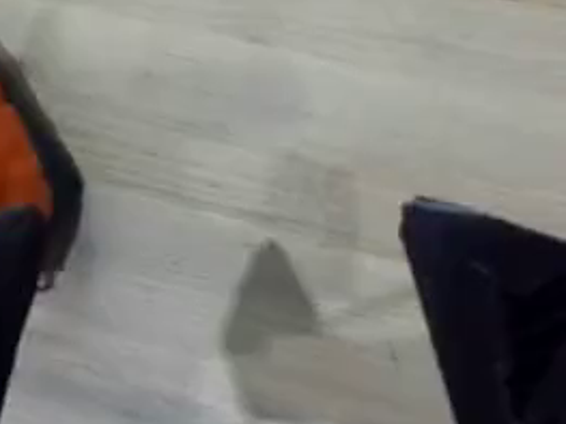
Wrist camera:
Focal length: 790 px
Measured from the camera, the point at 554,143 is 0.381 meters away.
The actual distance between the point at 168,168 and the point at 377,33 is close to 0.127 meters.
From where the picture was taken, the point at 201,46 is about 0.408 meters away.
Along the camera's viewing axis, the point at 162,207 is 0.404 meters out.
